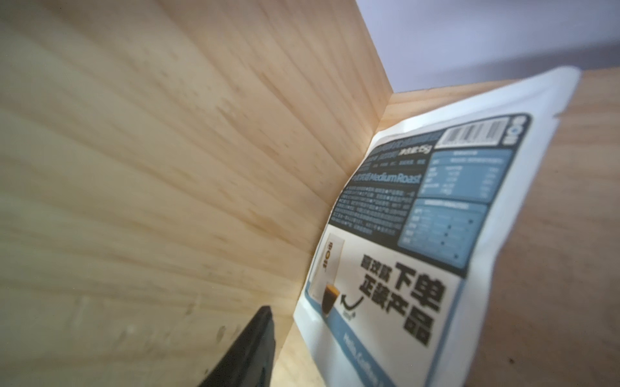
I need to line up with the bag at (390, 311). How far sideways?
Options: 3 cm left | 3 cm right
3 cm right
